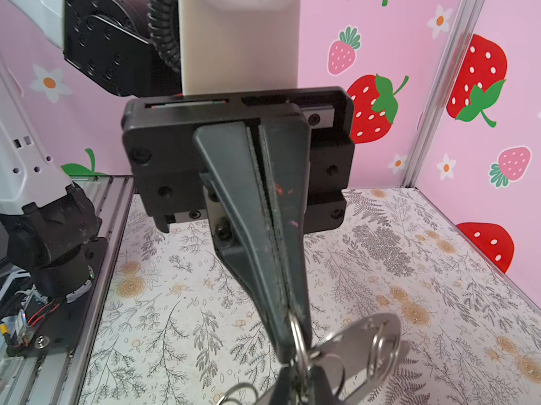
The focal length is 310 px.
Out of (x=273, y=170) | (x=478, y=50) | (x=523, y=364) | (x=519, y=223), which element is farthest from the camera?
(x=478, y=50)

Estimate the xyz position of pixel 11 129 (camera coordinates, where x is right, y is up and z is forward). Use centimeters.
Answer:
(-26.4, 7.0, 35.1)

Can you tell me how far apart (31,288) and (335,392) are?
0.506m

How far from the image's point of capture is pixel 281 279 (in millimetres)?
96

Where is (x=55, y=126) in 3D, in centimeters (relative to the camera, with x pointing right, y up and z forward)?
(-42.5, 14.2, 67.3)

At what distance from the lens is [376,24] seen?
66.9 cm

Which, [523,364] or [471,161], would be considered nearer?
[523,364]

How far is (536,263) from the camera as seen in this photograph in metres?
0.542

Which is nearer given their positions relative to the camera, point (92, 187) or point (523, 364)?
point (523, 364)

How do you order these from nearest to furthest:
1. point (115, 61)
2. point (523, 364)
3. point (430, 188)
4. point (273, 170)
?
1. point (273, 170)
2. point (115, 61)
3. point (523, 364)
4. point (430, 188)

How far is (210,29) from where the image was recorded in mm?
120

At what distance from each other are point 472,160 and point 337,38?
1.336ft

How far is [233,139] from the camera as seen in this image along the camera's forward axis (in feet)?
0.393

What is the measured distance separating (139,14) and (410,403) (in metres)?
0.467

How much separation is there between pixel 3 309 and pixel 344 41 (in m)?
0.730

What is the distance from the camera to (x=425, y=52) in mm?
716

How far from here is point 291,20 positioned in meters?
0.122

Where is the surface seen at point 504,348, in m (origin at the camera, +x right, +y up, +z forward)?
(0.366, -0.215, 0.443)

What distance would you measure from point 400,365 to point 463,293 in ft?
0.706

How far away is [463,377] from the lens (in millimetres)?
404

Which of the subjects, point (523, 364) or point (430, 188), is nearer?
point (523, 364)

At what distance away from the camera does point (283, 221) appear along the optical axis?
10.4 centimetres

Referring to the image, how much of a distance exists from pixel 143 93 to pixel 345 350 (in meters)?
0.190
